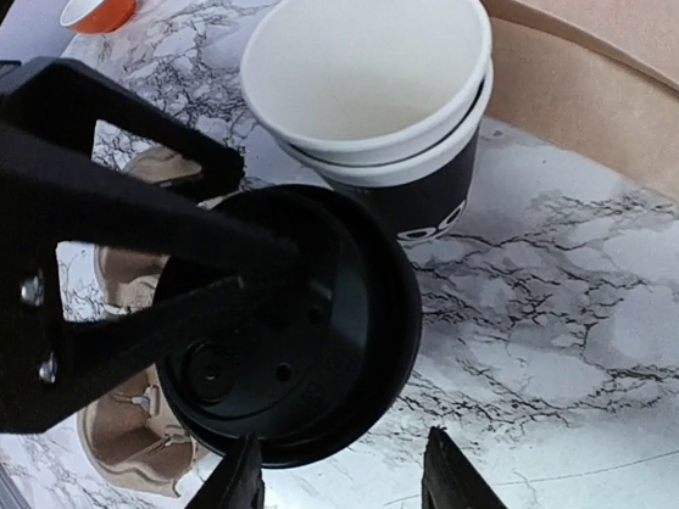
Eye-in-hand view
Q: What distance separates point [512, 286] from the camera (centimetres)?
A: Depth: 20.9 centimetres.
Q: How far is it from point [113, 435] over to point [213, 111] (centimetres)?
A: About 25.1 centimetres apart.
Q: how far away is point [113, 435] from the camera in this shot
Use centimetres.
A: About 22.3 centimetres.
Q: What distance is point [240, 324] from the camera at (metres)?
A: It's roughly 0.113 metres from the lens.
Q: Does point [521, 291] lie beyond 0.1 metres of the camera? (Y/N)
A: Y
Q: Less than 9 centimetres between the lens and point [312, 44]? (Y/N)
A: N
